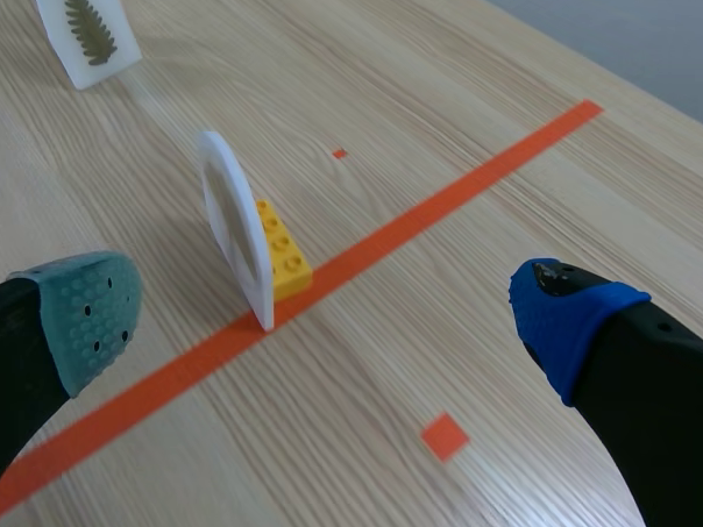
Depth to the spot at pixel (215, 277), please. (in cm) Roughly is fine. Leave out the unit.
28
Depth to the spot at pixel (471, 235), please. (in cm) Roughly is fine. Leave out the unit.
31
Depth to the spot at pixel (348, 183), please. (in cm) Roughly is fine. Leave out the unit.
33
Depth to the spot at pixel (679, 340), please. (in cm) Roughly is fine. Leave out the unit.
7
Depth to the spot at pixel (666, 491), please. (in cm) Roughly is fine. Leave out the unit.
7
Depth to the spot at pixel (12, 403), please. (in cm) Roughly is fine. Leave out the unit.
8
